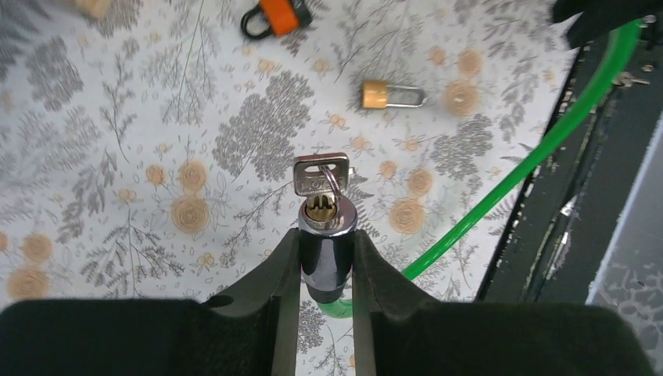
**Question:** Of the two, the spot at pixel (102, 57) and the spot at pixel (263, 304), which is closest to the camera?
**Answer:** The spot at pixel (263, 304)

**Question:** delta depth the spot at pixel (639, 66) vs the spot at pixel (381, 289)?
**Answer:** Around 311 mm

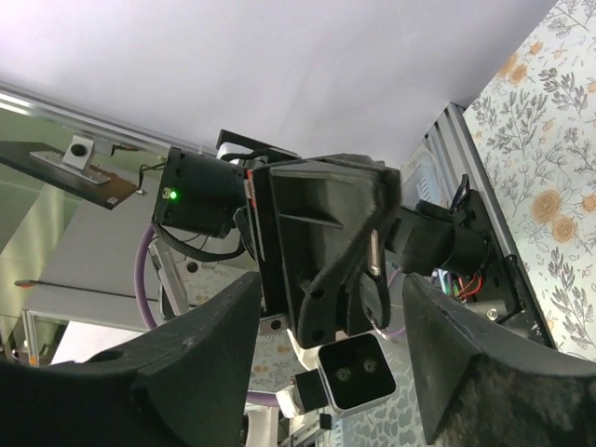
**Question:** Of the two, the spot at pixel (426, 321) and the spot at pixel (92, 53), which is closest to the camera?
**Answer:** The spot at pixel (426, 321)

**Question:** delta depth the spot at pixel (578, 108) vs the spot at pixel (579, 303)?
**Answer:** Around 62 mm

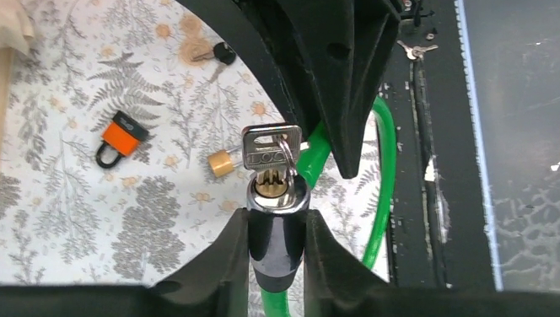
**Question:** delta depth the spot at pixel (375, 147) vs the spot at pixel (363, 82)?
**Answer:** Around 304 mm

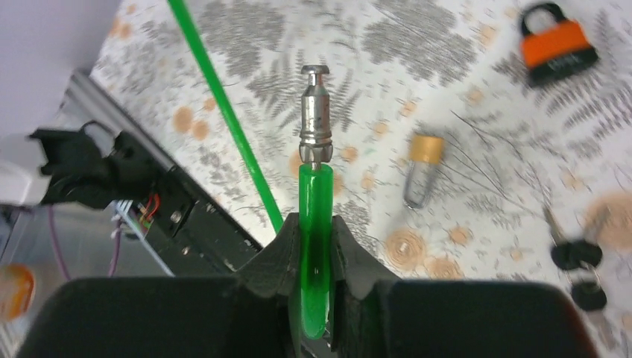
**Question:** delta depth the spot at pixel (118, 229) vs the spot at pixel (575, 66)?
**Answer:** Around 261 mm

